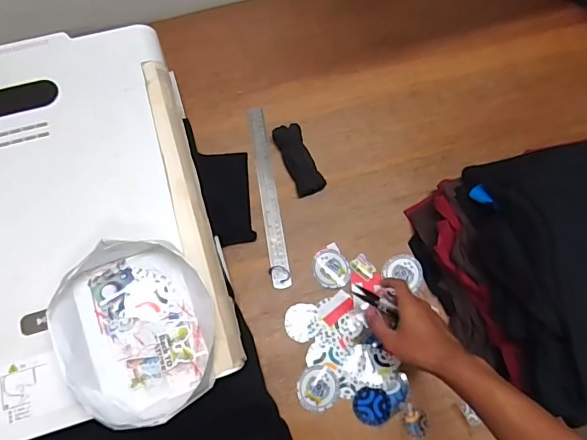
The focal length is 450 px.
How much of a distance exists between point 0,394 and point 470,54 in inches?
35.24

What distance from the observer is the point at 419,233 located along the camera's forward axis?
715mm

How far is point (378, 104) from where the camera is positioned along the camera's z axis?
2.631 ft

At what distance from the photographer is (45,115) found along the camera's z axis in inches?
23.93

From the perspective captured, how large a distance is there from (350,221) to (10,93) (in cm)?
52.9

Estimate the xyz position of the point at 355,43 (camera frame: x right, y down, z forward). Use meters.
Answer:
(0.112, -0.322, 0.817)

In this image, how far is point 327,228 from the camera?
744 millimetres

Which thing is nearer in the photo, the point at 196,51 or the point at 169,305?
the point at 169,305

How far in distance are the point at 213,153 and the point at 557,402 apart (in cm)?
60.8

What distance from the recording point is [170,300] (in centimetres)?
52.6

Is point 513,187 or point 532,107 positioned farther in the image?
point 532,107

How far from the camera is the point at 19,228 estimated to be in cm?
55.3

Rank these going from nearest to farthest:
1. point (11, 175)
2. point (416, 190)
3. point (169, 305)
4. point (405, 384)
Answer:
point (169, 305) → point (11, 175) → point (405, 384) → point (416, 190)

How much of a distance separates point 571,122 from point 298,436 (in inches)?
28.52

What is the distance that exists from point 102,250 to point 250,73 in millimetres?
458

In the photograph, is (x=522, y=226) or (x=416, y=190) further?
(x=416, y=190)

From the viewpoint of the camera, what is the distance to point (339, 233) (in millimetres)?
739

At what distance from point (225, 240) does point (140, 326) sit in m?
0.234

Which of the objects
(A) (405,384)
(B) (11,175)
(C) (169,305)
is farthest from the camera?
(A) (405,384)

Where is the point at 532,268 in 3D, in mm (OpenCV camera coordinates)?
(294, 60, 552)

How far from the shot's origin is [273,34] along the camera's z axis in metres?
0.825

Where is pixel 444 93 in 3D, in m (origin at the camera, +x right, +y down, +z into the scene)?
(0.275, -0.231, 0.819)

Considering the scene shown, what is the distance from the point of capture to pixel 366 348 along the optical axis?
0.685 m
